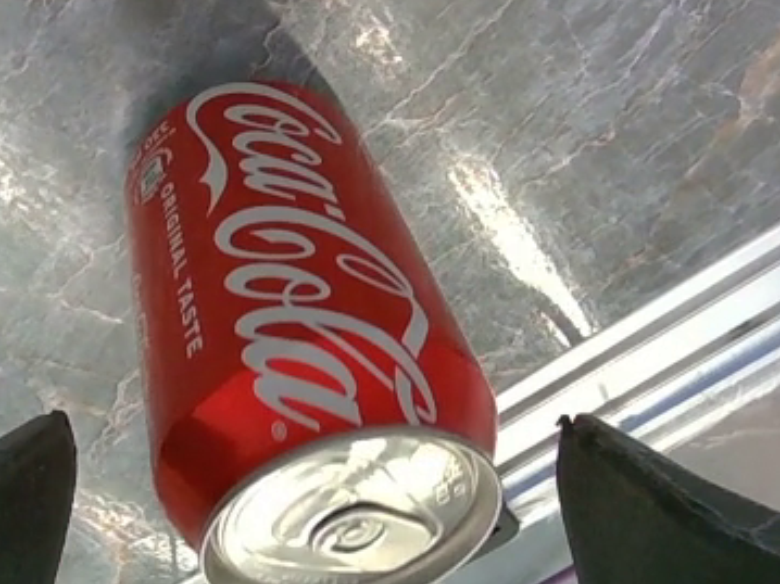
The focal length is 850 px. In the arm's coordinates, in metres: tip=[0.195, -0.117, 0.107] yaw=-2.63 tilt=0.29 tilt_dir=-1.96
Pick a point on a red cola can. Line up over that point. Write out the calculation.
Red cola can: at (320, 411)
Where the gripper would land: (228, 166)
Gap right in the picture ≈ 0.000 m
Gap up in the picture ≈ 0.017 m (measured in the arm's xy plane; from this camera angle, the point appears below the landing spot)
Picture right, in the arm's axes = (cos(yaw), sin(yaw)) = (cos(-2.63), sin(-2.63)) = (-0.872, -0.490)
Picture up, in the arm's axes = (-sin(yaw), cos(yaw)) = (0.490, -0.872)
Move = gap right · picture right + gap up · picture up = 0.000 · (-0.872, -0.490) + 0.017 · (0.490, -0.872) = (0.008, -0.015) m
New position = tip + move = (0.195, -0.117) + (0.008, -0.015) = (0.203, -0.132) m
Length of the move = √(0.008² + (-0.015)²) = 0.017 m
Lined up to begin with (within 0.02 m)? 0.017 < 0.02, so yes
